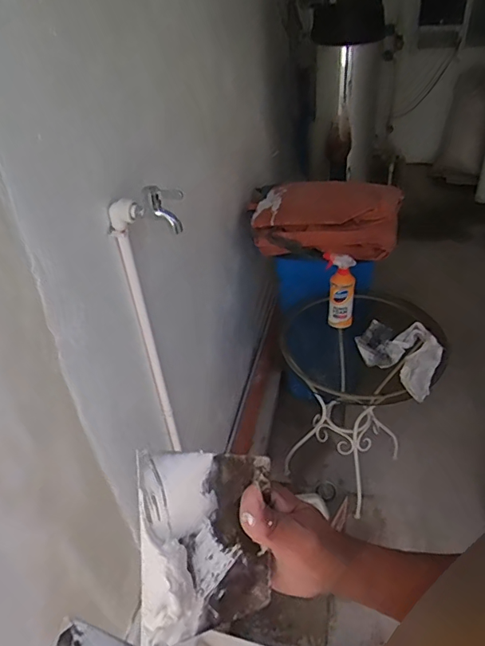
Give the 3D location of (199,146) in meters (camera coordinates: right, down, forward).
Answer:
(-0.116, -0.471, 1.277)

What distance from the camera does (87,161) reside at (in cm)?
75.0

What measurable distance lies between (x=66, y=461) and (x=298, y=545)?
55.8cm

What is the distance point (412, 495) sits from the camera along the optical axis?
1.971 metres

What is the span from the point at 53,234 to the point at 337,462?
1.403 m

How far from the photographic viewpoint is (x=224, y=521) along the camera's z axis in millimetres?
343

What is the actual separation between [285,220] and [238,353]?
50.9 cm

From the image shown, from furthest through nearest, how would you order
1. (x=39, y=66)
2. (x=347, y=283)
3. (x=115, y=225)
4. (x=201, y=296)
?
(x=201, y=296) > (x=347, y=283) > (x=115, y=225) > (x=39, y=66)

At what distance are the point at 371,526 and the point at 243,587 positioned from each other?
1.471 meters

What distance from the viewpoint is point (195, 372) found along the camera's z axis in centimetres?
164.2

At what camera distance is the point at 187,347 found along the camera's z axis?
161.8cm

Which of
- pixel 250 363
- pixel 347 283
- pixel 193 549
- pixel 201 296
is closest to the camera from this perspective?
pixel 193 549

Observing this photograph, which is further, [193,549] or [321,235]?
[321,235]

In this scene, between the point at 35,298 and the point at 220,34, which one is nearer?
the point at 35,298

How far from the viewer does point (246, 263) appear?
1.664m

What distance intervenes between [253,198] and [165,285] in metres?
0.493

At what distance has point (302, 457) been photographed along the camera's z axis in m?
1.766

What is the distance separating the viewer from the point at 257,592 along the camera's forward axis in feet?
1.164

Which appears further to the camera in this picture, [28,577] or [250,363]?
[250,363]

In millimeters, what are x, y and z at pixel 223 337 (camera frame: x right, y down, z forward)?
(-66, 52, 1685)

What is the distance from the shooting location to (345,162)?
1.974m

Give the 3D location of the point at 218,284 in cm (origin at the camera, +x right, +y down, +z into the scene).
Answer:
(-8.0, -12.7, 157.5)

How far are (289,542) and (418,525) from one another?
75.41 inches
